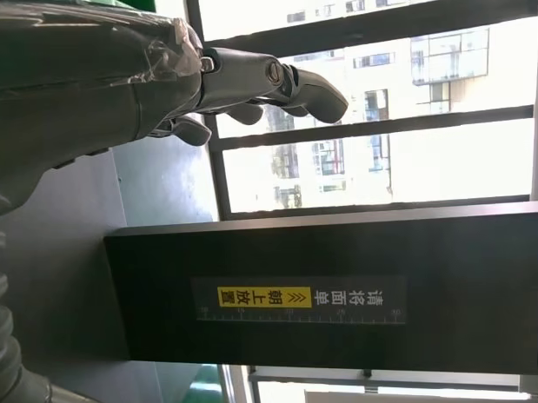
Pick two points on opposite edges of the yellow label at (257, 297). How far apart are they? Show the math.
Physical span ≈ 9.3 cm
Edges: (218, 297), (311, 297)
Apparent span = 311 - 218 = 93 px
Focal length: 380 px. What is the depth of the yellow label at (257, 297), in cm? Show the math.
Distance from the camera = focal length × physical span / apparent span = 380 × 9.3 / 93 = 38.0 cm
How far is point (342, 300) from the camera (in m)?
0.351
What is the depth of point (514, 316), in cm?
32.0
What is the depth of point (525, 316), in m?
0.319
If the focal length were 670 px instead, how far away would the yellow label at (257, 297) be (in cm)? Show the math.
Distance from the camera = focal length × physical span / apparent span = 670 × 9.3 / 93 = 67.0 cm
